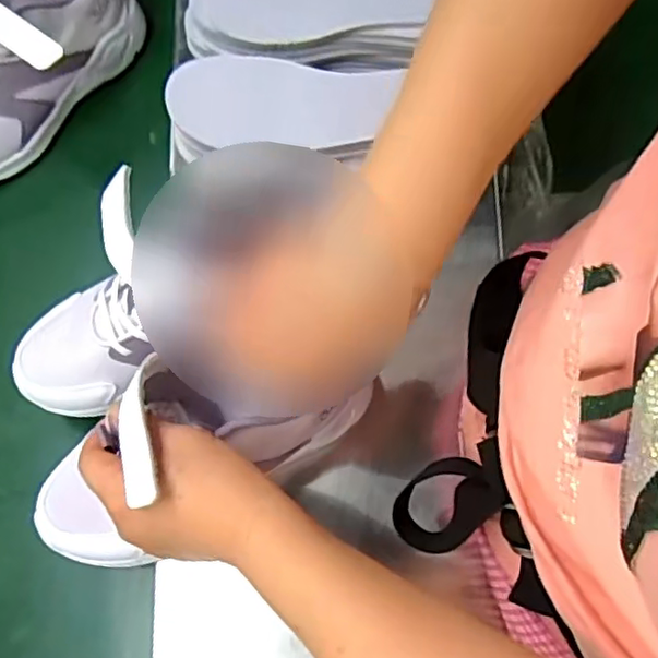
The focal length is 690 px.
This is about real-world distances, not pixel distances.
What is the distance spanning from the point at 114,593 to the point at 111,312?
0.631 ft

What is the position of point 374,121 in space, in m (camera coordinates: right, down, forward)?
(0.029, -0.133, 0.478)

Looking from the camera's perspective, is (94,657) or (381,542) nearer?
(94,657)

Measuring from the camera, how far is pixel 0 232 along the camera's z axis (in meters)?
0.537

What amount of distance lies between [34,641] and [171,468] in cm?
23.0

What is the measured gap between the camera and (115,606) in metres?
0.448

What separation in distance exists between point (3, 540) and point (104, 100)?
0.358m

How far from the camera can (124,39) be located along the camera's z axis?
0.579 m

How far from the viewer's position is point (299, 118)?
0.489 meters

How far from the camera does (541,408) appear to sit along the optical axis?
30.0 centimetres

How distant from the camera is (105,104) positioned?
1.934 feet

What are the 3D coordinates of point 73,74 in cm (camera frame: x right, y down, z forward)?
(-19.5, -18.9, 55.2)

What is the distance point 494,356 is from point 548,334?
61 millimetres

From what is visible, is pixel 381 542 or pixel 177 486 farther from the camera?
pixel 381 542

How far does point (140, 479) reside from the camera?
303mm

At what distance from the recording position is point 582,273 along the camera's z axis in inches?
11.50

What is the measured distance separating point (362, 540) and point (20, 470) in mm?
254

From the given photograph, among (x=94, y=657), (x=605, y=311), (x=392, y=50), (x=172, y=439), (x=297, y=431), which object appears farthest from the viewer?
(x=392, y=50)

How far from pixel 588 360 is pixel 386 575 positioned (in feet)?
0.409

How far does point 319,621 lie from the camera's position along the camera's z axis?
278mm

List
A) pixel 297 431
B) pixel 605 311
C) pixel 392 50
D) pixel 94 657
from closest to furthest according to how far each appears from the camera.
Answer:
1. pixel 605 311
2. pixel 297 431
3. pixel 94 657
4. pixel 392 50

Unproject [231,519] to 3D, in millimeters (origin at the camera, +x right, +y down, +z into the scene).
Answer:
(-44, 86, 301)
